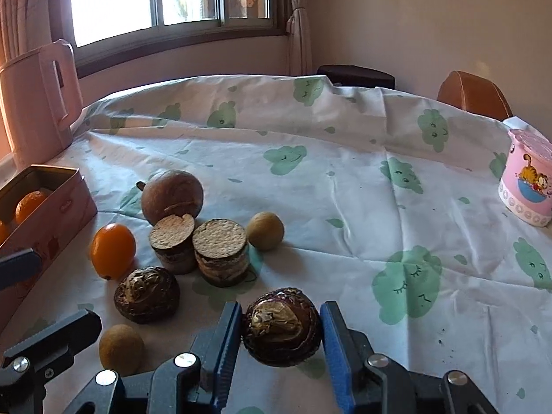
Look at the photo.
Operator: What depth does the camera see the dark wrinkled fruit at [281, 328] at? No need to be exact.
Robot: 11 centimeters
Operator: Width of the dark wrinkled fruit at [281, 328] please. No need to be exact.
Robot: 3 centimeters
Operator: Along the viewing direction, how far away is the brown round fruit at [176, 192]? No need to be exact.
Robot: 17 centimeters
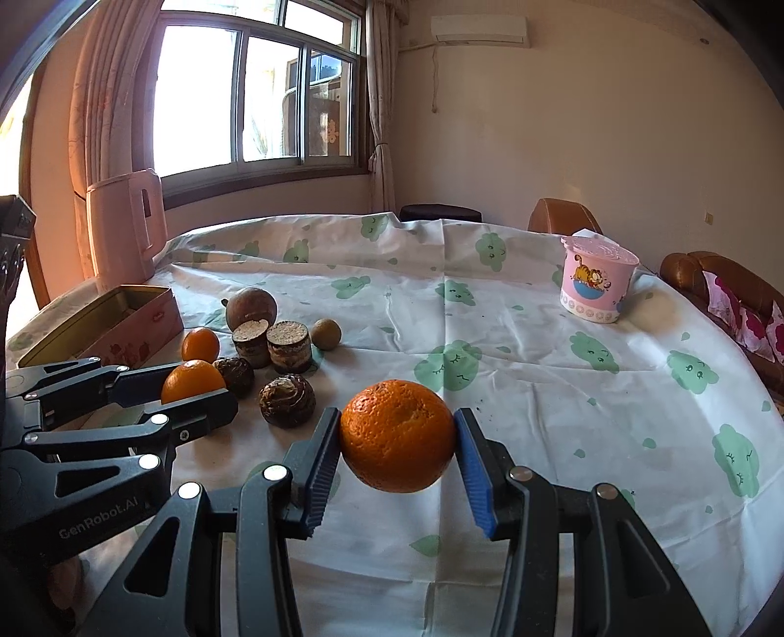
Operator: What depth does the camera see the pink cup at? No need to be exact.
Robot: 27 centimeters
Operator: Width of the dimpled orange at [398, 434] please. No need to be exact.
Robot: 4 centimeters
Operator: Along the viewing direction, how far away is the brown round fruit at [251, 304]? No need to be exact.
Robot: 23 centimeters
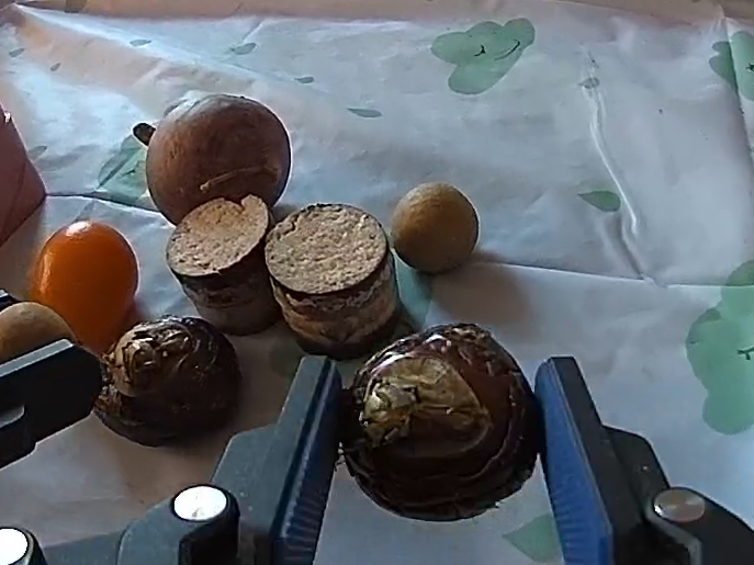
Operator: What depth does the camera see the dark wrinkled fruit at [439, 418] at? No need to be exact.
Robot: 11 centimeters
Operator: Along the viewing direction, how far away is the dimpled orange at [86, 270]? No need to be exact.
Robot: 18 centimeters
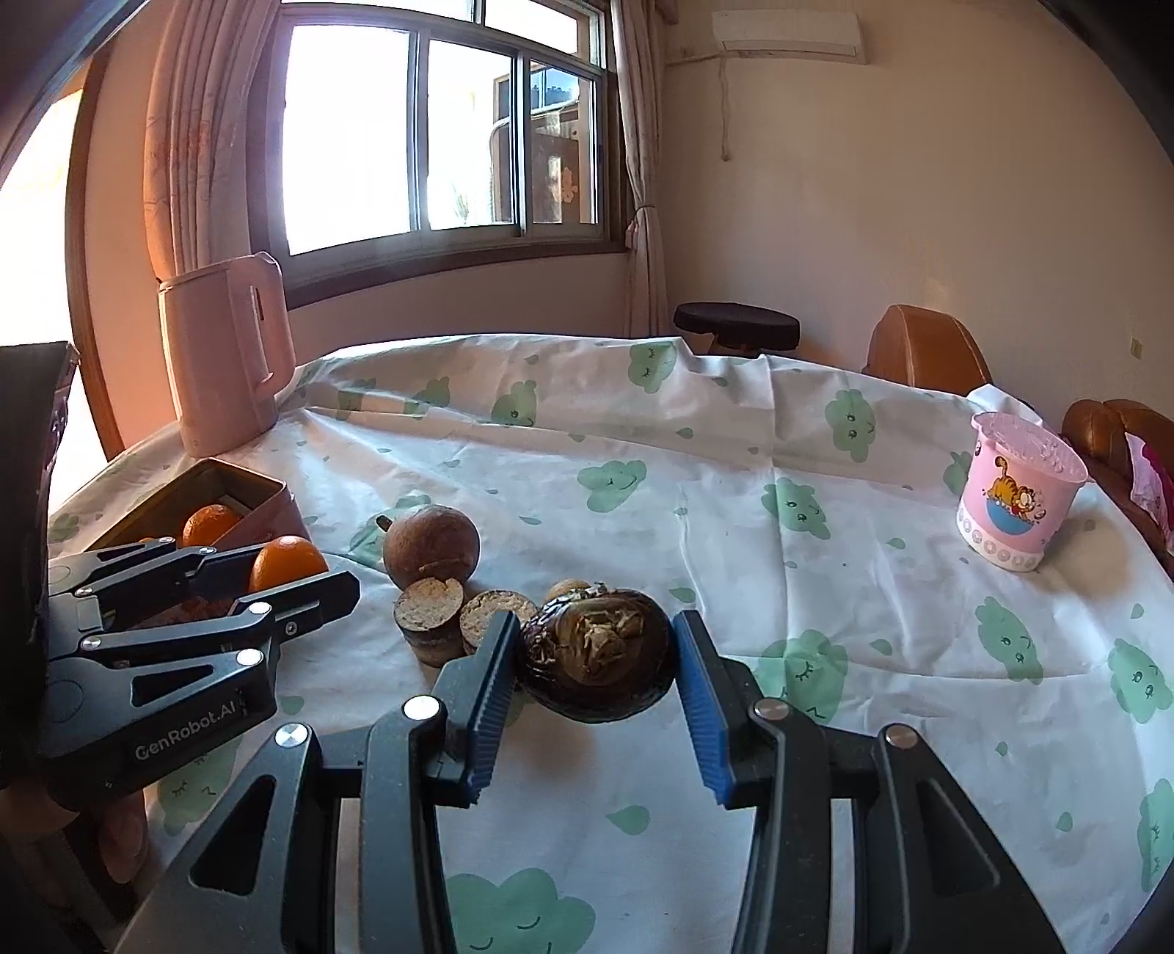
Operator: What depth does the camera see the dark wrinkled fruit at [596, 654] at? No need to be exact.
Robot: 10 centimeters
